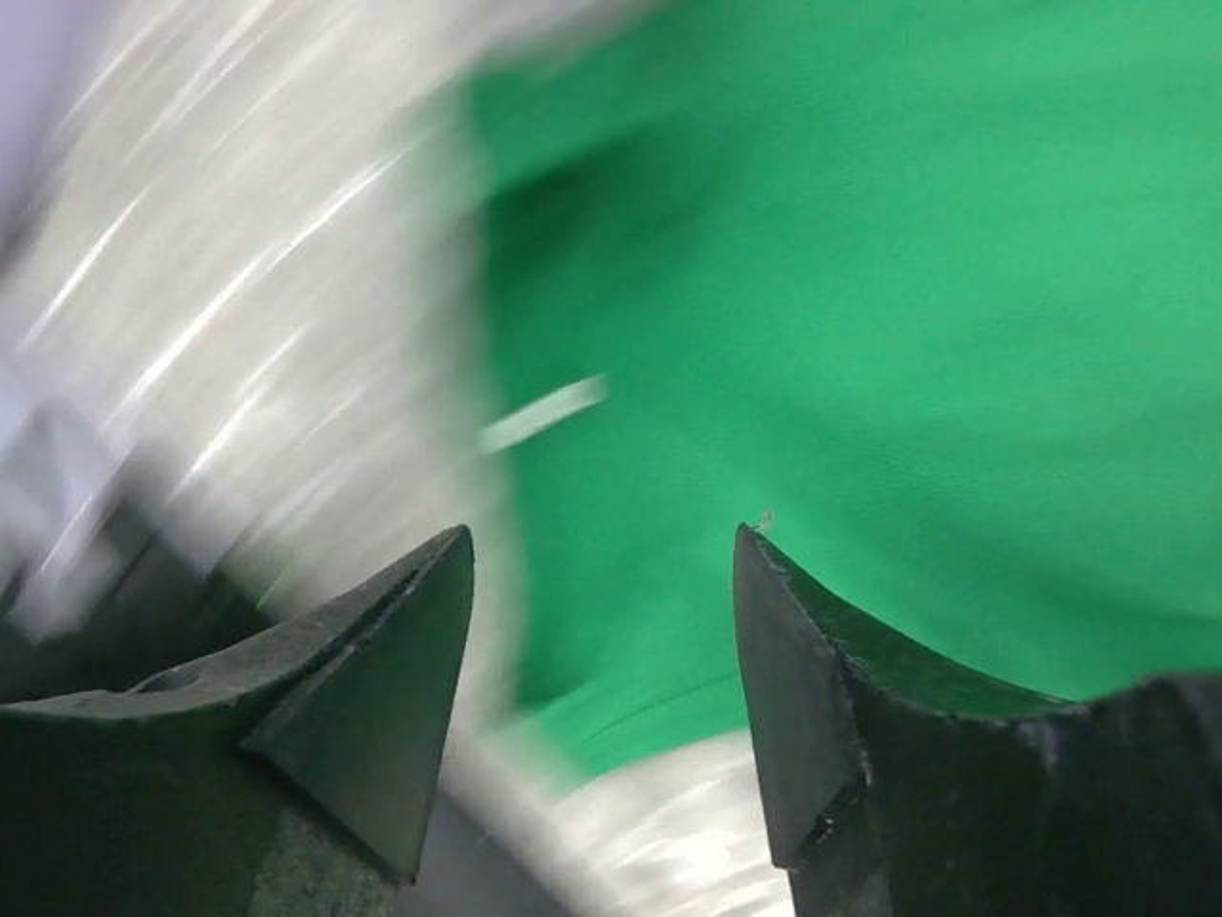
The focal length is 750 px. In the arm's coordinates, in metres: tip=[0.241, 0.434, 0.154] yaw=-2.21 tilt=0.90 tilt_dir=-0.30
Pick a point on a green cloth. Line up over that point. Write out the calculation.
Green cloth: at (881, 256)
Going straight down, the gripper lands at: (757, 489)
Offset right in the image ≈ 0.041 m
Offset up in the image ≈ 0.079 m
Image right, in the arm's axes = (cos(yaw), sin(yaw)) = (cos(-2.21), sin(-2.21)) = (-0.597, -0.803)
Image up, in the arm's axes = (-sin(yaw), cos(yaw)) = (0.803, -0.597)
Move = offset right × image right + offset up × image up = 0.041 × (-0.597, -0.803) + 0.079 × (0.803, -0.597) = (0.039, -0.080) m
New position = tip + move = (0.241, 0.434) + (0.039, -0.080) = (0.280, 0.354) m
Length of the move = √(0.039² + (-0.080)²) = 0.089 m
Lined up to begin with (within 0.02 m)? 0.089 ≥ 0.02, so no
